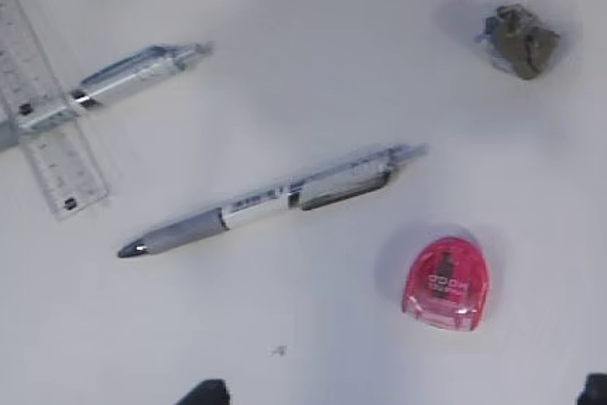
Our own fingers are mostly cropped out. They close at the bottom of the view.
Question: How far the fingers are from the blue-grey pen located at (369, 172)?
Answer: About 20.1 cm.

